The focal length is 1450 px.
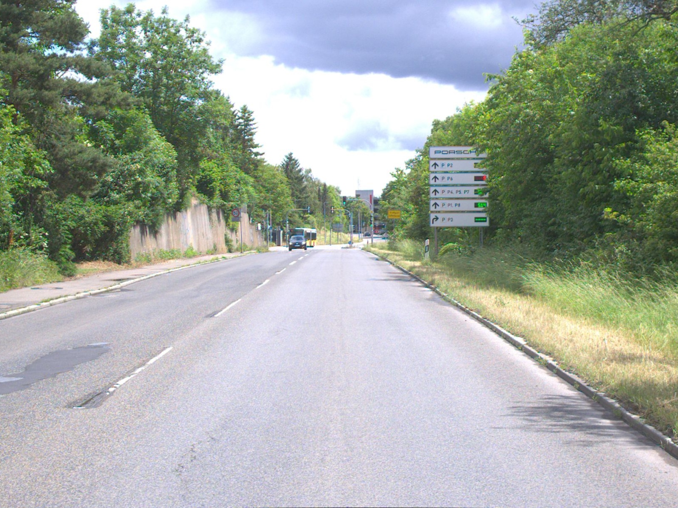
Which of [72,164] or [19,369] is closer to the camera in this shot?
[19,369]

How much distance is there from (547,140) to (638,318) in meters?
21.0

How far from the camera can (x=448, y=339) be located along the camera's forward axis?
64.5 ft

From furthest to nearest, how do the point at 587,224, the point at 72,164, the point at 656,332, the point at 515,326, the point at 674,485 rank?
the point at 72,164 > the point at 587,224 > the point at 515,326 > the point at 656,332 > the point at 674,485

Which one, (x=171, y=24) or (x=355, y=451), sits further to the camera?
(x=171, y=24)

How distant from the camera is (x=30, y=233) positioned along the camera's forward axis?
41.0 meters

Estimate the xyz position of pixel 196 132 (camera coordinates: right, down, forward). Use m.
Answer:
(-7.45, -6.35, 76.20)

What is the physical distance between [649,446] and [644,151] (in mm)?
23375

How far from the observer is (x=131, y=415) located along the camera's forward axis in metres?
11.6

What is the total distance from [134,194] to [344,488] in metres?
49.1

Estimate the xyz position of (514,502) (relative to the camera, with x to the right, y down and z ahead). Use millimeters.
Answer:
(995, 1401, 8214)

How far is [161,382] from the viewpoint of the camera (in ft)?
46.4

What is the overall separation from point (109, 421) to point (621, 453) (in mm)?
3958

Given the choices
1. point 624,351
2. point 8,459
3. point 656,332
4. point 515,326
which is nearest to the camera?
point 8,459

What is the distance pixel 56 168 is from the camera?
42.4 metres

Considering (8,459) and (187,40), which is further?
(187,40)

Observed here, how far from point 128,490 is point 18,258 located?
30.7 m

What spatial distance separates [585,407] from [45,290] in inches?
1005

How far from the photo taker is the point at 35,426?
1114 centimetres

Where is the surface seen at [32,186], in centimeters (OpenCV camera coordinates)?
(-871, -190, 4131)

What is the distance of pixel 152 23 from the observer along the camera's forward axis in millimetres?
74717

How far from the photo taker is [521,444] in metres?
10.4

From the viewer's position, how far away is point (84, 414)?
11.6m
